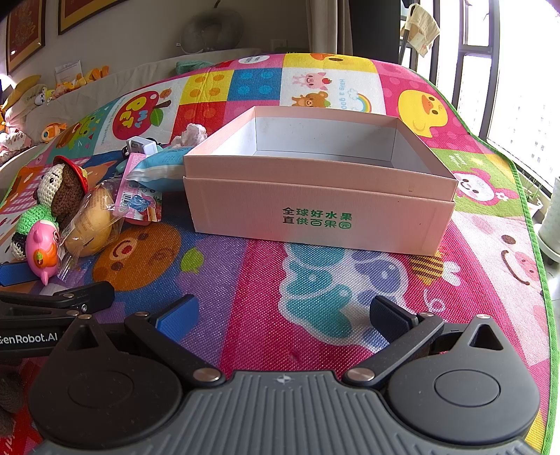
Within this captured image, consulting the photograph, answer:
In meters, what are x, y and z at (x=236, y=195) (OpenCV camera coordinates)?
(-0.035, -0.029, 0.184)

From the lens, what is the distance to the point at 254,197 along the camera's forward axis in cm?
18.3

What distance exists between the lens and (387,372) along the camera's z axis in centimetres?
5.5

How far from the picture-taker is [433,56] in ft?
7.842

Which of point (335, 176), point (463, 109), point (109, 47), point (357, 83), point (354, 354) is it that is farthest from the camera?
point (463, 109)

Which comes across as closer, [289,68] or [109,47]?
[289,68]

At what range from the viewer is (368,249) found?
0.621 ft

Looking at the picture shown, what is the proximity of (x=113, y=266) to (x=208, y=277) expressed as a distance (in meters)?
0.086

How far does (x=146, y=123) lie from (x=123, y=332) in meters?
0.497

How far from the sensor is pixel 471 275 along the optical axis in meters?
0.170

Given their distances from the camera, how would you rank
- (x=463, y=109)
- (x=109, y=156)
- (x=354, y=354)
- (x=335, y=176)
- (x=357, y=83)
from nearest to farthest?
(x=354, y=354)
(x=335, y=176)
(x=109, y=156)
(x=357, y=83)
(x=463, y=109)

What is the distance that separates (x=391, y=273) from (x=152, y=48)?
1573 millimetres

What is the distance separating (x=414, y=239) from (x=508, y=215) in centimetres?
20.9

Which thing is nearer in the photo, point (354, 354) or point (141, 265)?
point (354, 354)

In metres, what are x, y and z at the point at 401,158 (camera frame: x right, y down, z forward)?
(0.137, -0.092, 0.276)

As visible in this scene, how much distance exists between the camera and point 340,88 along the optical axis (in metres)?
0.435

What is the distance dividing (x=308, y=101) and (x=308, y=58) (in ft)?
0.495

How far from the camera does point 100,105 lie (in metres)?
1.026

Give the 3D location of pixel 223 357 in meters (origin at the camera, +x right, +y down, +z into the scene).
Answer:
(-0.033, 0.065, 0.127)

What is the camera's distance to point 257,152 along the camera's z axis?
34.9 cm

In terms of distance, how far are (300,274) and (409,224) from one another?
84mm

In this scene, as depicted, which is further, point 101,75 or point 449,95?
point 449,95

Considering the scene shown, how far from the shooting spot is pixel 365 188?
0.528 feet
